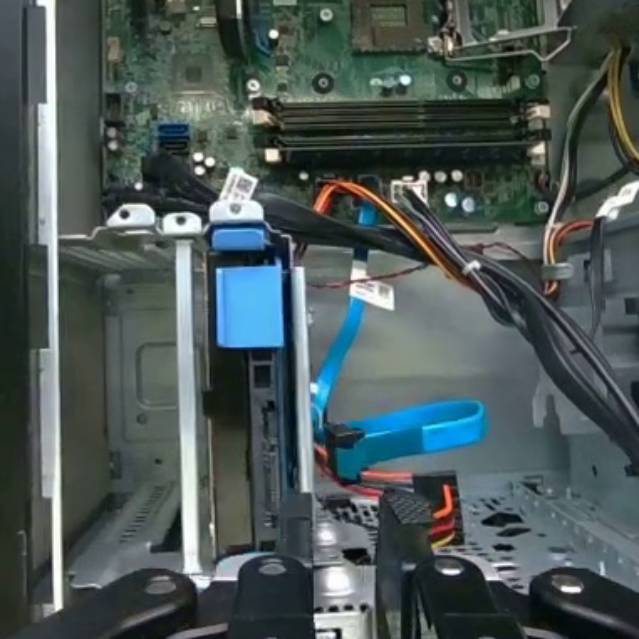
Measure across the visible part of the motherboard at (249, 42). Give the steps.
Real size ≈ 21.0 cm
Opposite edges: (104, 42), (488, 42)
Size in pixels = 488 − 104 = 384 px
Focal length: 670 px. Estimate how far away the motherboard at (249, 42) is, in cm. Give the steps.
Distance = focal length × real size / size in pixels = 670 × 21.0 / 384 = 36.6 cm
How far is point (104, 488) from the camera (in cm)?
33.6
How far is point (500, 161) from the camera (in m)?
0.366
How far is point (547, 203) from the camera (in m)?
0.369
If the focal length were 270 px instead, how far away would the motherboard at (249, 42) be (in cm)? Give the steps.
Distance = focal length × real size / size in pixels = 270 × 21.0 / 384 = 14.8 cm
